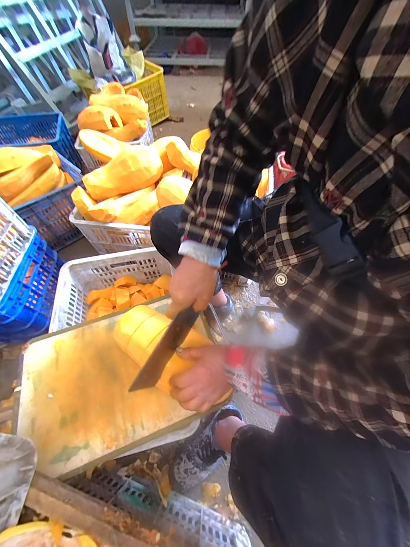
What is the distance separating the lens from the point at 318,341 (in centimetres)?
28.1

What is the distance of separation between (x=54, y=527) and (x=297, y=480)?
371 mm

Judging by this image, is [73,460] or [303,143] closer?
[303,143]

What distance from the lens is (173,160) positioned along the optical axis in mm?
801

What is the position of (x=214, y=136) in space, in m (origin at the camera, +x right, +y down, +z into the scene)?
(0.013, -0.194, 0.282)

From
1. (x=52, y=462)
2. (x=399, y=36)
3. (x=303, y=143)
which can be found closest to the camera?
(x=399, y=36)

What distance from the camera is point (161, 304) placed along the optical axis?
0.550 metres

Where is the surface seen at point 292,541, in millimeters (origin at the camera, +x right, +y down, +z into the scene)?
(91, 278, 205)

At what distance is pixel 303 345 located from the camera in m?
0.296

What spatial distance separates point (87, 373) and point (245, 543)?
0.575m

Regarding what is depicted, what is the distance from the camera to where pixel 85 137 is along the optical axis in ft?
2.680

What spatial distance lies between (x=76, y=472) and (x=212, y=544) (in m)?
0.345

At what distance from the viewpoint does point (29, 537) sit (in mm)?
289

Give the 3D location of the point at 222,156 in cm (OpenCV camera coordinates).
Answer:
(2.4, -16.6, 28.1)

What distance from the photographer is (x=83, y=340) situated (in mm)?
498

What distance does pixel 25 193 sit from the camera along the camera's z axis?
0.832 metres

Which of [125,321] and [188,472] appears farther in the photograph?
[188,472]

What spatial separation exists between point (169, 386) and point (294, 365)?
0.802ft

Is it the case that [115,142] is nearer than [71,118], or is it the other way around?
[115,142]

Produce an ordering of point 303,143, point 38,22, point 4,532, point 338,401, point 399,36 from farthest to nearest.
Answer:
point 38,22, point 4,532, point 338,401, point 303,143, point 399,36

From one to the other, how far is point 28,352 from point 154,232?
0.427 metres

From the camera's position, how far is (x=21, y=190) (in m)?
0.820

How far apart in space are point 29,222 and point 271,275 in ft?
3.579
